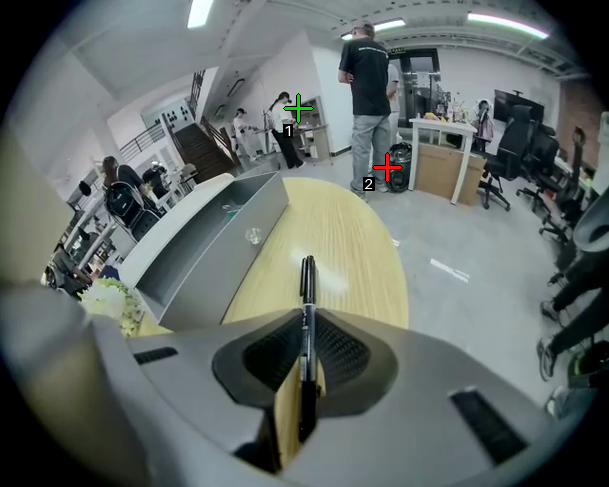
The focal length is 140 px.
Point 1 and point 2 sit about 274.4 cm from each other.
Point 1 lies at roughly 251.7 cm from the camera.
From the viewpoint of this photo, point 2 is 128.2 cm away.
